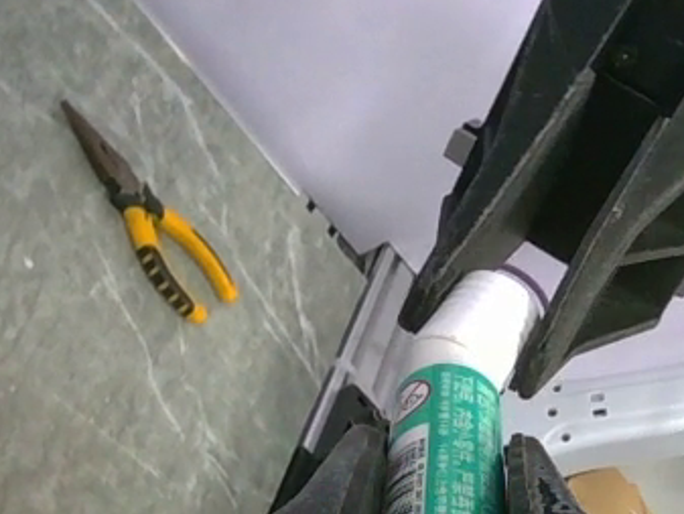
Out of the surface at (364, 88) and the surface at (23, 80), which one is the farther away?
The surface at (364, 88).

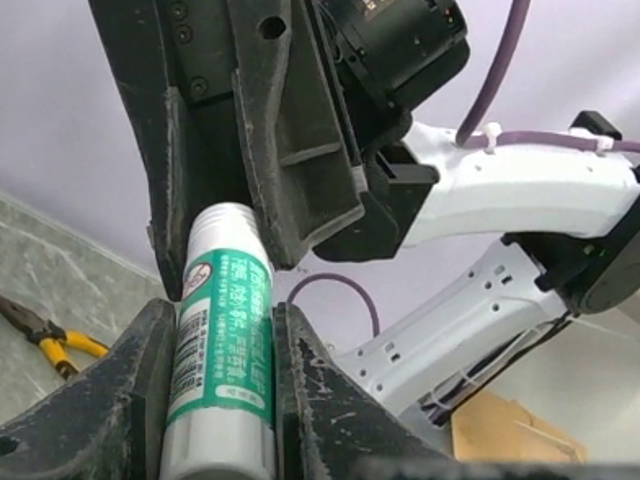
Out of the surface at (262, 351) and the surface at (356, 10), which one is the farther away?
The surface at (356, 10).

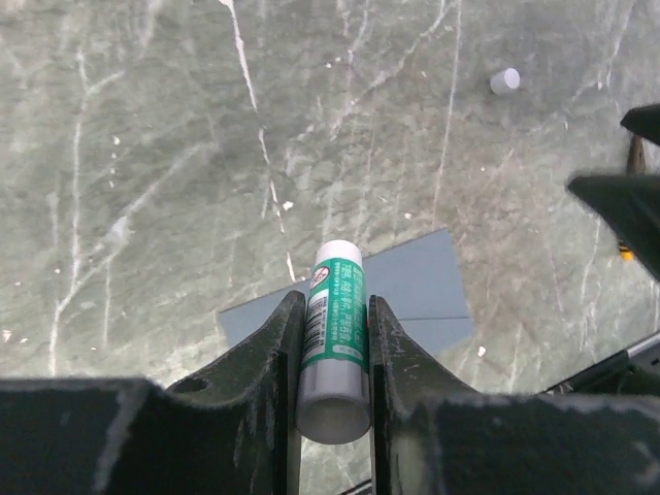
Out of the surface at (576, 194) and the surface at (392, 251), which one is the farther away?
The surface at (392, 251).

